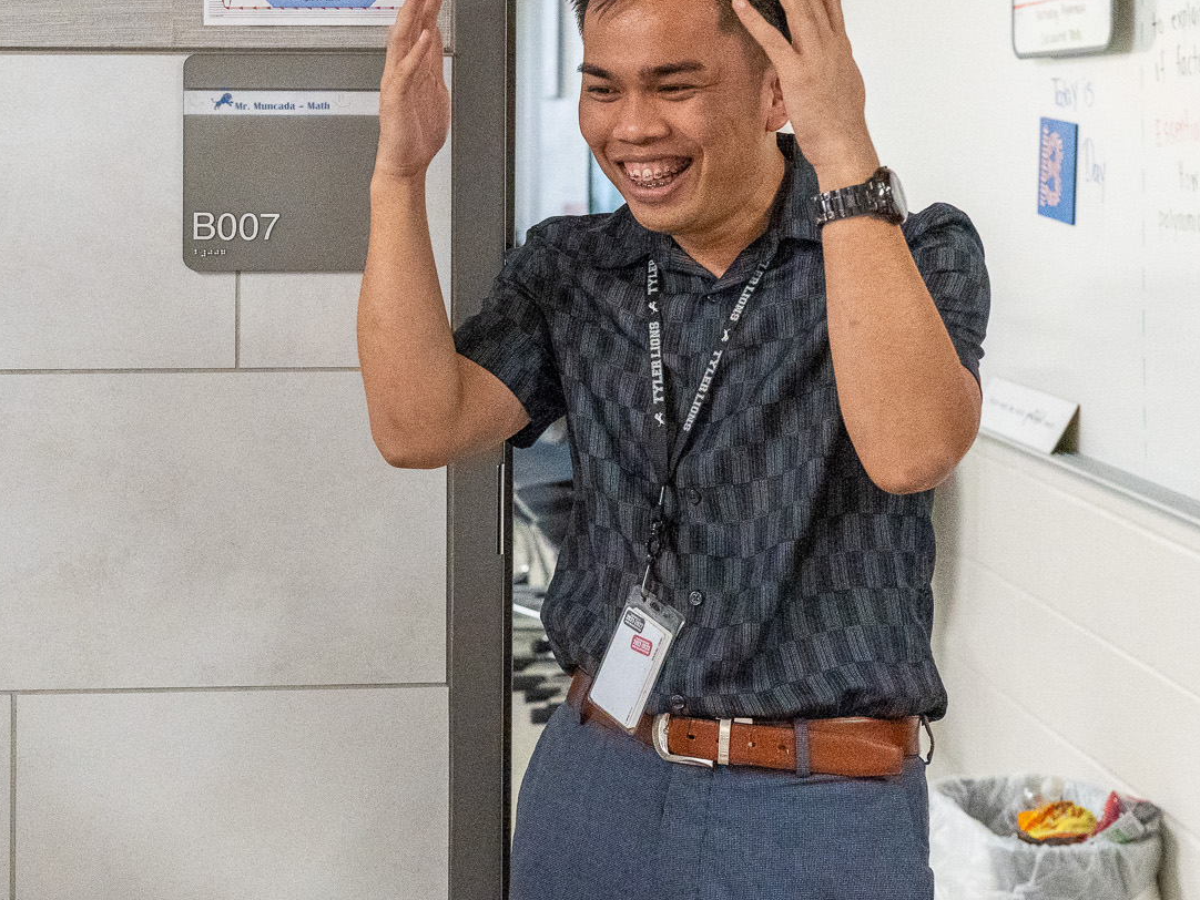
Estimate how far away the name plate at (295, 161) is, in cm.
162.9
